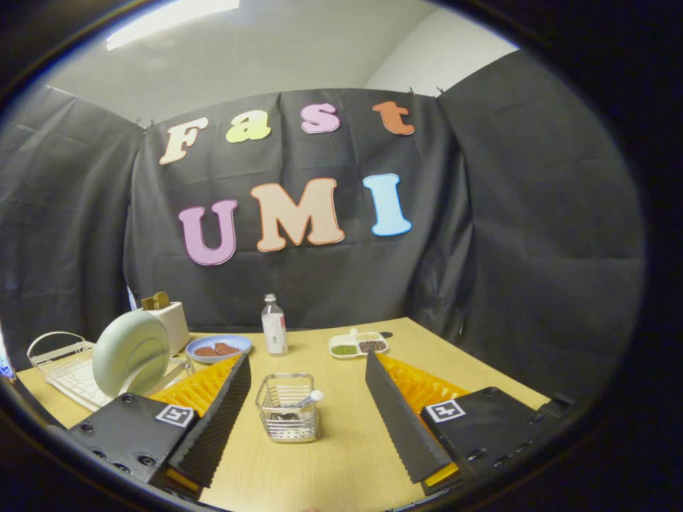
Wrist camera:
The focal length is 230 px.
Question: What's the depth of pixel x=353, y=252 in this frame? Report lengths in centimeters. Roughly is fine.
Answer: About 91 centimetres.

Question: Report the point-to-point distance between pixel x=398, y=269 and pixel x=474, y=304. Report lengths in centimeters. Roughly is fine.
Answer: About 40 centimetres.

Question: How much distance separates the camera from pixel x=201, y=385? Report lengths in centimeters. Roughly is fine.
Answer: About 8 centimetres.

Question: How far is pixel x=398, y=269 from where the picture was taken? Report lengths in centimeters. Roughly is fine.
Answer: About 89 centimetres.

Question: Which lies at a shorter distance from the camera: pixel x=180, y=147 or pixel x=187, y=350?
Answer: Pixel x=187, y=350.

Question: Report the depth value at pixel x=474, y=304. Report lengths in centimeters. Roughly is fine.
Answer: About 87 centimetres.

